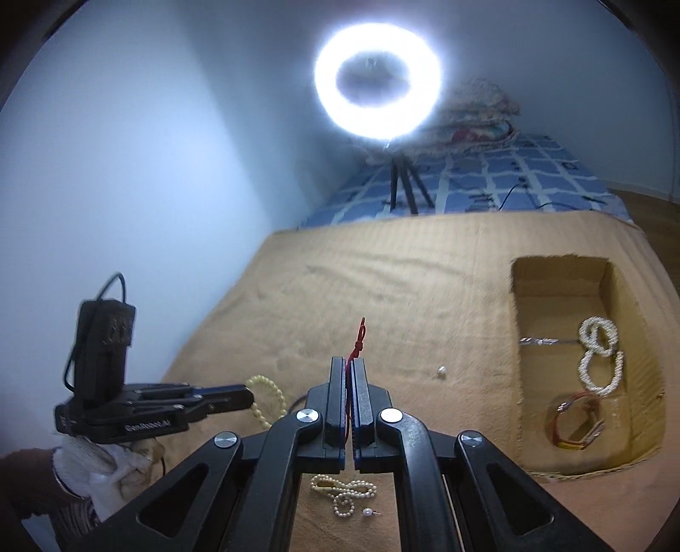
Q1. Give the depth of the pearl stud at column 368, row 512 relative to the camera. Report lengths in millimeters.
A1. 187 millimetres

Q2. how far away is the metal clip at column 540, row 341 from the camera in this shot
Report lengths in millimeters.
A2. 243 millimetres

Q3. How much farther off is the blue checked sheet at column 488, row 187 than pixel column 193, row 176, in millimeters?
A3. 97 millimetres

Q4. In terms of distance to the camera, which is greater: the cardboard box at column 516, row 339 or pixel column 349, row 106?
A4. pixel column 349, row 106

Q5. Quick one: depth of pixel column 327, row 452, in millimeters?
A5. 68 millimetres

Q6. Between the cardboard box at column 516, row 339 and the metal clip at column 540, row 341, what's the distance, in millimeters?
A6. 78 millimetres

Q7. From the camera, how far is pixel column 216, row 311, in millimeters?
A7. 576 millimetres

